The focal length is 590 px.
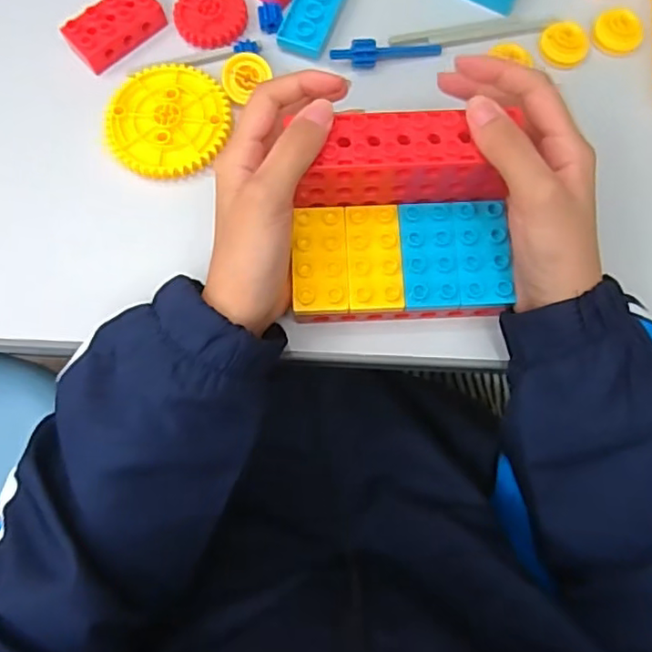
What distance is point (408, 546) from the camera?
41.4cm

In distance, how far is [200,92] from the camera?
0.382m

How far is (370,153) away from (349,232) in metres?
0.055

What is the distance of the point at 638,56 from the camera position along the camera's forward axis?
1.288 feet

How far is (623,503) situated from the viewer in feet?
0.984

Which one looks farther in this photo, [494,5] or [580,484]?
[494,5]

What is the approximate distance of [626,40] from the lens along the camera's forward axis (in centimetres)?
39.2

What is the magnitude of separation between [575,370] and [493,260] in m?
0.077

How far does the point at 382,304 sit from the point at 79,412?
174 mm

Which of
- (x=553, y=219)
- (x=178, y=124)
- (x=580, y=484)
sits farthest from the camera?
(x=178, y=124)

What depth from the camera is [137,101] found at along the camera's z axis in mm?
382

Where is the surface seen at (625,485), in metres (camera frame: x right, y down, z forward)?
(0.150, 0.079, 0.298)

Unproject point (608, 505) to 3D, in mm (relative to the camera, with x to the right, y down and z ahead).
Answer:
(144, 91, 303)

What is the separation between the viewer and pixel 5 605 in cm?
29.1

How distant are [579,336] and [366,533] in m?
0.221

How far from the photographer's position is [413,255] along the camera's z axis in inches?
13.14

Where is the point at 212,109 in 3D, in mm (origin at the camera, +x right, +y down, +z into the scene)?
(-74, -142, 379)

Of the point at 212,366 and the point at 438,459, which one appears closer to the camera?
the point at 212,366

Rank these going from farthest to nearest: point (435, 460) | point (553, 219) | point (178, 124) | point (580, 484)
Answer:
1. point (435, 460)
2. point (178, 124)
3. point (580, 484)
4. point (553, 219)

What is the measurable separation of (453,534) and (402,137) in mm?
267

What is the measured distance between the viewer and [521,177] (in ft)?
0.918

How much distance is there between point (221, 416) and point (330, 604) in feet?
0.404

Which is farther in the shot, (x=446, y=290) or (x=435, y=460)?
(x=435, y=460)
